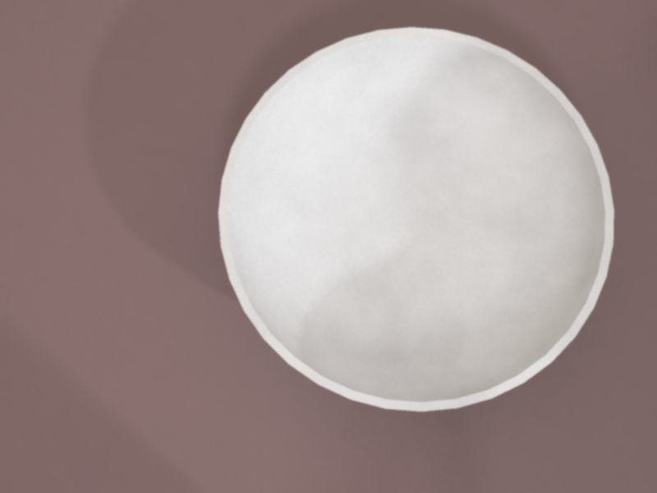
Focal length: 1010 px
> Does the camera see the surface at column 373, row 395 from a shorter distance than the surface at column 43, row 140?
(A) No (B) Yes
B
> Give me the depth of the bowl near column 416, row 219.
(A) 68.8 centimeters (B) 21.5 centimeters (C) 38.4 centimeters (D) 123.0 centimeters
C
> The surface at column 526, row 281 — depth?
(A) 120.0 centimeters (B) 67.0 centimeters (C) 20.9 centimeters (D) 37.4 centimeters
D
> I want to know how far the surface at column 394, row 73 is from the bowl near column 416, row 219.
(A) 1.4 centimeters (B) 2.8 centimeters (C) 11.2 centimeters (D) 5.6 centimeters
D
